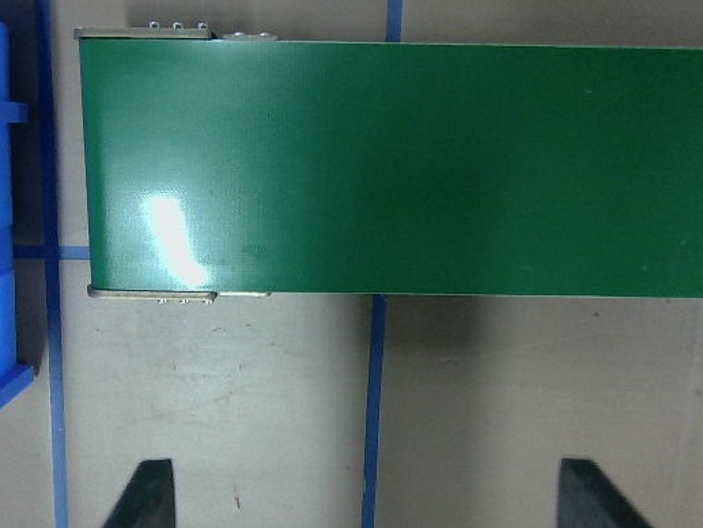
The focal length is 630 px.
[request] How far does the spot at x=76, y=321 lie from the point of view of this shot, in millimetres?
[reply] Estimated at 460 millimetres.
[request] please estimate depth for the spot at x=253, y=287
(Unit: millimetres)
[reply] The spot at x=253, y=287 sits about 387 millimetres away.
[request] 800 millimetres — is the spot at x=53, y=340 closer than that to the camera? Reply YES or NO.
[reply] YES
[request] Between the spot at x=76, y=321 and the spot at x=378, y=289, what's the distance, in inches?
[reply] That's roughly 9.1 inches.
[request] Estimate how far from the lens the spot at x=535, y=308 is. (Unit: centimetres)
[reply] About 47.2 centimetres from the camera.
